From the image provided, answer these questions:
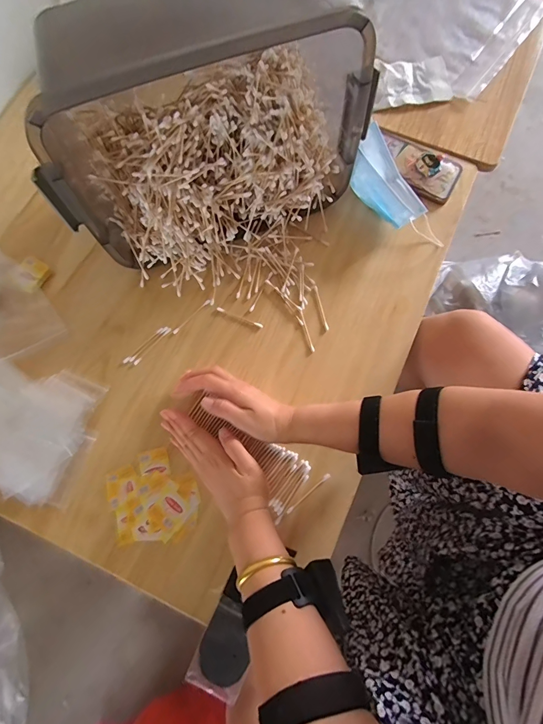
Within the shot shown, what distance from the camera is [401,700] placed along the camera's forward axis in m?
0.412

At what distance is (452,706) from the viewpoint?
1.293 ft

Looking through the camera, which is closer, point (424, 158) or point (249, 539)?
point (249, 539)

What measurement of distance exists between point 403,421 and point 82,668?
40.30 inches

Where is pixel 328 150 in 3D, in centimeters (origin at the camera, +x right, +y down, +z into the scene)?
(7.9, -29.5, 50.7)

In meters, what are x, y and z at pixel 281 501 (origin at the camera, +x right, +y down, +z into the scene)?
(0.013, 0.182, 0.474)

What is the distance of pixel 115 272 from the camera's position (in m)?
0.543

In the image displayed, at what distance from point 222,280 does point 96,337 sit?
0.655 ft

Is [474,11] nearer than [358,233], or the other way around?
[358,233]

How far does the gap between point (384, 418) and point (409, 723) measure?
33.4cm

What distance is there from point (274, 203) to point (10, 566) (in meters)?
1.011

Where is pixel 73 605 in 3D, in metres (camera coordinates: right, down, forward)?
(-0.488, 0.599, 0.895)

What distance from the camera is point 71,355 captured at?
513 mm

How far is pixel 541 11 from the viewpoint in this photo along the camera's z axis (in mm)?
676

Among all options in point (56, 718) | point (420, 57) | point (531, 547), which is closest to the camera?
point (531, 547)

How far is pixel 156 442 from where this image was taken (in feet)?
1.591

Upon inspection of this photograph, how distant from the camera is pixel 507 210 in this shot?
1.174 meters

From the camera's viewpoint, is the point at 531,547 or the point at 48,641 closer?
the point at 531,547

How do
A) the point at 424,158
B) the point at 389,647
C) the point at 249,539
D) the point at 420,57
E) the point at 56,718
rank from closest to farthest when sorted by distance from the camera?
the point at 249,539, the point at 389,647, the point at 424,158, the point at 420,57, the point at 56,718

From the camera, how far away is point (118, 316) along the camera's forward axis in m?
0.531

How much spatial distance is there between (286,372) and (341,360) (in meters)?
0.079

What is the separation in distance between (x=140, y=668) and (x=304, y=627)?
0.868m

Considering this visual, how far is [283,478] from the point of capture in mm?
481
